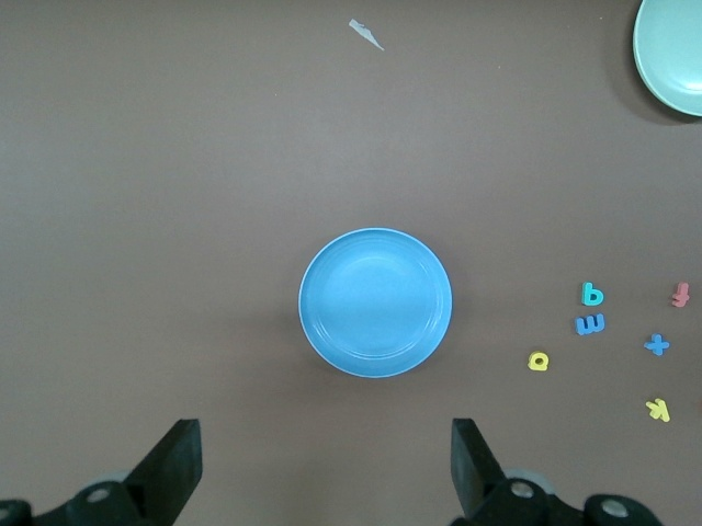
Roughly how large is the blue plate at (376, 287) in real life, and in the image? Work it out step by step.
Physical size: about 19.7 cm
Edge pixels: (298, 302), (451, 302)
Apparent size = 451 - 298 = 153 px
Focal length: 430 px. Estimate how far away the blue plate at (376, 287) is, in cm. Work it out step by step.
Distance from the camera = focal length * physical size / apparent size = 430 * 19.7 / 153 = 55.4 cm
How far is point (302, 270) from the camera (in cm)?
56.8
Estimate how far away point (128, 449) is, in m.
0.602
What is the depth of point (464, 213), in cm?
55.8
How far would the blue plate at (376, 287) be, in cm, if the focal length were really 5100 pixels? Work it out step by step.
Distance from the camera = focal length * physical size / apparent size = 5100 * 19.7 / 153 = 656.7 cm
